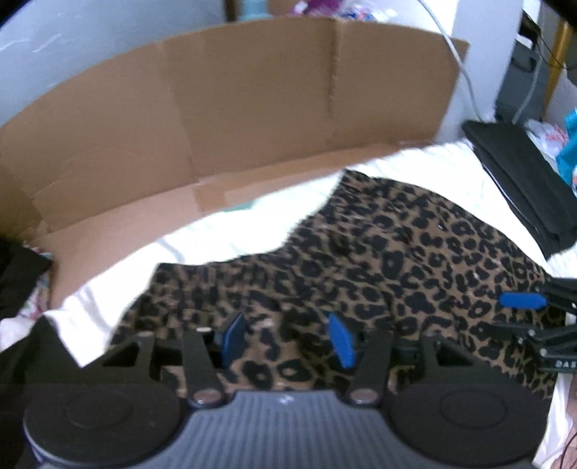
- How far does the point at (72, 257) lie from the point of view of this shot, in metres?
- Approx. 0.314 metres.
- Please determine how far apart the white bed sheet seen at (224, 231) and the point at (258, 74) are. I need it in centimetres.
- Approx. 20.2 centimetres.
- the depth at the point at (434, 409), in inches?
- Approx. 1.9 inches.
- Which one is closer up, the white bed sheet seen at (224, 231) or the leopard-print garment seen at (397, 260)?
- The leopard-print garment.
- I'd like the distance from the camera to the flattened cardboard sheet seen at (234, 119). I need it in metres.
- Approx. 0.319 metres.
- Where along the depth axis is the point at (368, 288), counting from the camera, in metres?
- Approx. 0.231 metres.
